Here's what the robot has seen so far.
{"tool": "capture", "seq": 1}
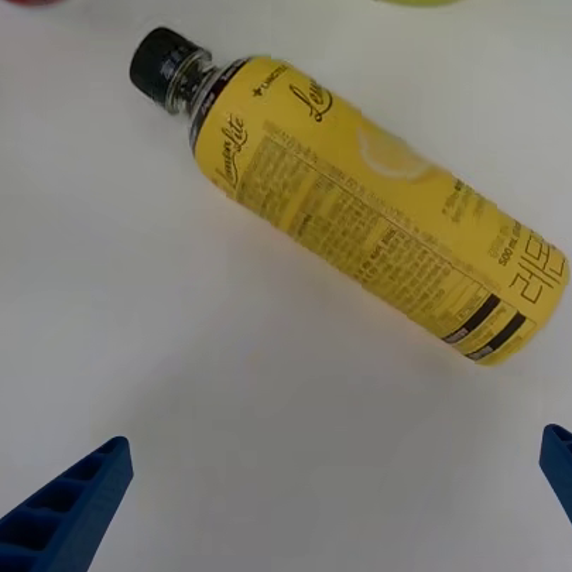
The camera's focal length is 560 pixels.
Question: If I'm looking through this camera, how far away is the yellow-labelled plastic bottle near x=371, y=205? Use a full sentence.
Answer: The yellow-labelled plastic bottle near x=371, y=205 lies at roughly 22.1 centimetres from the camera.

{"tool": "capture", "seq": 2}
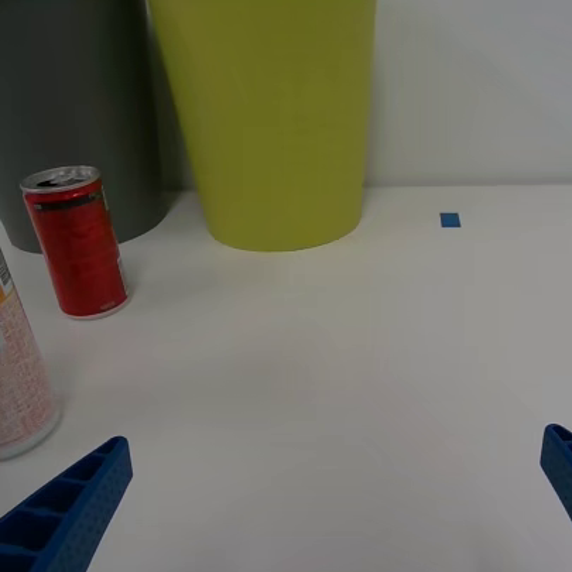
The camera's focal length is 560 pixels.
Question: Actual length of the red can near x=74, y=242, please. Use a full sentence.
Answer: From one end to the other, the red can near x=74, y=242 is roughly 11.1 centimetres.

